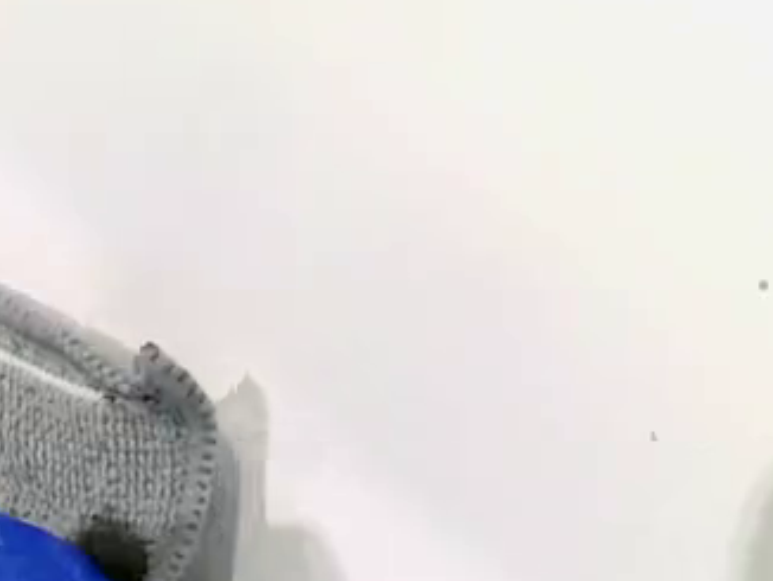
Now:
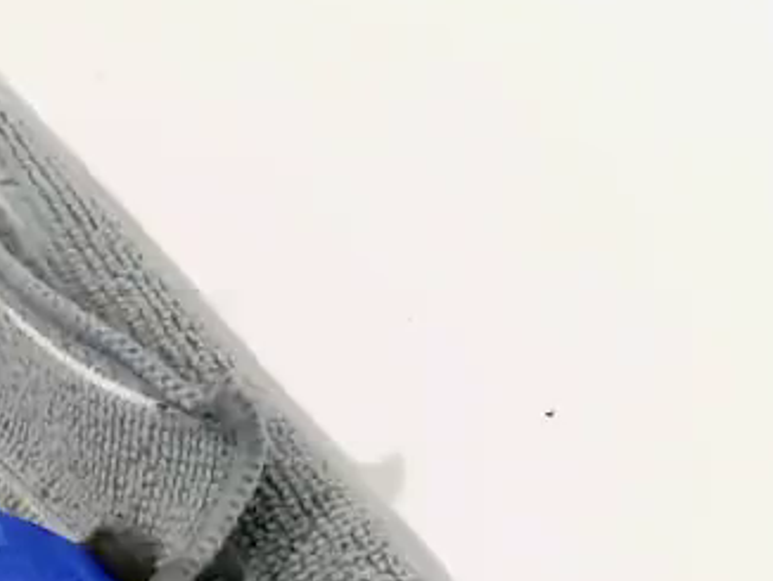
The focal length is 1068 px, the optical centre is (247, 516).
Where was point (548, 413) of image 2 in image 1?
out of view
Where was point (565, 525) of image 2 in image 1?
out of view
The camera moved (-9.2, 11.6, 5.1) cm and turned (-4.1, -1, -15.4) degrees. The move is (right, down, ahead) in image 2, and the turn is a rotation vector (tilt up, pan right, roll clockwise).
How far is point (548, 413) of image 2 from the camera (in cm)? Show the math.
Same point in image 1: out of view, so can't triangulate
Estimated depth ≈ 15.0 cm
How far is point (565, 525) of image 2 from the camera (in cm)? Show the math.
Same point in image 1: out of view, so can't triangulate
Estimated depth ≈ 15.2 cm
